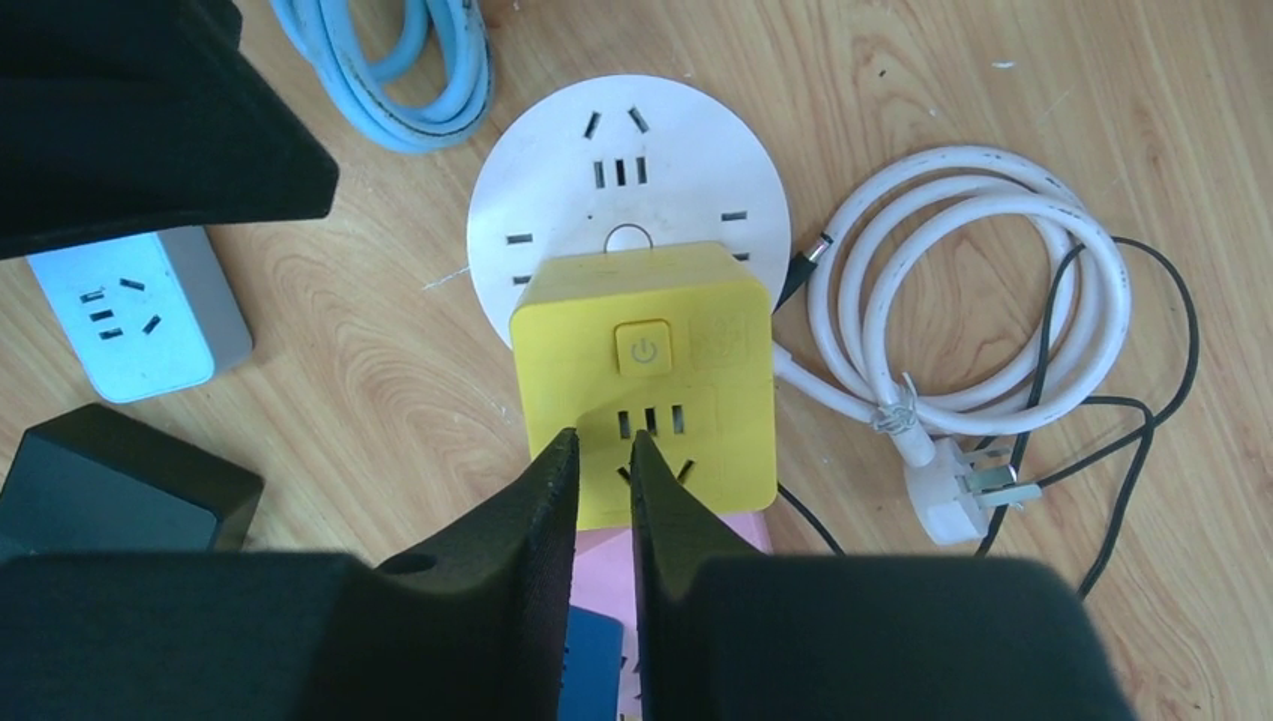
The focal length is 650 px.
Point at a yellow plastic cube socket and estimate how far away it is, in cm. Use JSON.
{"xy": [643, 337], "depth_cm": 14.5}
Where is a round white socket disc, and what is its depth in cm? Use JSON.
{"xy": [629, 168], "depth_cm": 19.3}
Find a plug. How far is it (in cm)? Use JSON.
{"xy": [961, 484], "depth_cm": 22.3}
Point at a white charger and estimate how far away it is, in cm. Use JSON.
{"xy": [138, 296], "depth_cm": 20.5}
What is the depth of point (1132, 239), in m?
0.225
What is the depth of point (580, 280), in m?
0.162
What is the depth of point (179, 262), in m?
0.207
